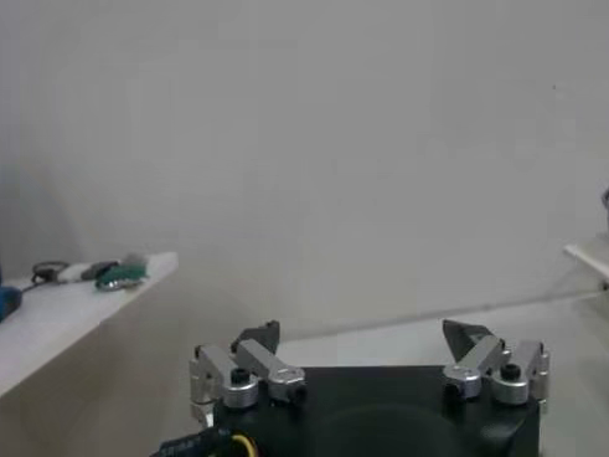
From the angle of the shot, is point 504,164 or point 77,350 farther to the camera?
point 77,350

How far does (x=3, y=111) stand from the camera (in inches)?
27.24

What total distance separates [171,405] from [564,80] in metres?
0.844

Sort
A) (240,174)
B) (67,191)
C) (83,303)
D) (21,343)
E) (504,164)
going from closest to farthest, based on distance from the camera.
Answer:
1. (21,343)
2. (83,303)
3. (504,164)
4. (240,174)
5. (67,191)

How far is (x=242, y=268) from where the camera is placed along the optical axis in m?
0.691

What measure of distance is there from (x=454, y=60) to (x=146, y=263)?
504mm

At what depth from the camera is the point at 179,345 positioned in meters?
0.739

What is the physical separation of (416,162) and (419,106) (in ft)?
0.267

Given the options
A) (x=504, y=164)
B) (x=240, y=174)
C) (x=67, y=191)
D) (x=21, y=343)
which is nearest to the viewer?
(x=21, y=343)

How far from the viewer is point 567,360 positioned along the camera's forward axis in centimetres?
47.4

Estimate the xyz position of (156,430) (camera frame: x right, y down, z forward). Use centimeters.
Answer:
(-27.6, 37.9, 78.6)

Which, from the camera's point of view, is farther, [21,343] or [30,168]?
[30,168]

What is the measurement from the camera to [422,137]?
59.7 cm

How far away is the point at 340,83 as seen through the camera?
1.958 feet

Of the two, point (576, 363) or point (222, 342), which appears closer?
point (576, 363)

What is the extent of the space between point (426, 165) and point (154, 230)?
17.84 inches

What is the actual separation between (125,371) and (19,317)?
1.185ft

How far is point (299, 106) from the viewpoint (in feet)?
2.017

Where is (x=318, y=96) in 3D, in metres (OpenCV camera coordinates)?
(0.021, -0.196, 0.607)

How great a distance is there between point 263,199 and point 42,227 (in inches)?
15.28

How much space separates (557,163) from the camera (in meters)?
0.574

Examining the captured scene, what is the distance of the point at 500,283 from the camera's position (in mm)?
629

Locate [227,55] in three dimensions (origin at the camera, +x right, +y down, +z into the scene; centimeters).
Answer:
(-11.2, -25.4, 61.3)
